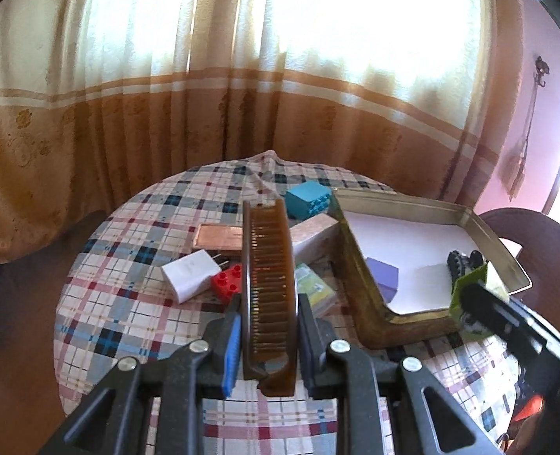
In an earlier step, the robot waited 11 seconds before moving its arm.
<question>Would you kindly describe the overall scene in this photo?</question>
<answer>A round-edged table with a checked cloth stands in front of curtains with light coming through them. Several small coloured objects and an open container are on the table. Dark robotic parts are visible in the foreground.</answer>
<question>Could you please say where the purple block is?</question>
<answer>The purple block is inside the open container on the table.</answer>
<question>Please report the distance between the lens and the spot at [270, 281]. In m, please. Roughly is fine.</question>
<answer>Approx. 0.11 m</answer>
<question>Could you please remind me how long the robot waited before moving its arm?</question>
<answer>11 seconds</answer>
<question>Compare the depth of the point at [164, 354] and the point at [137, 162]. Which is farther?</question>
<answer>The point at [137, 162]</answer>
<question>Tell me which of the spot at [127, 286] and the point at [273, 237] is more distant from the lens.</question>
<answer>The spot at [127, 286]</answer>
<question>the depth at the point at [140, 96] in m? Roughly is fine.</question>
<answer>Approx. 0.67 m</answer>
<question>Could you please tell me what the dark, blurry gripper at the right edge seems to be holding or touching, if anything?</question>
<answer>It seems to be holding or touching a yellow-green object.</answer>
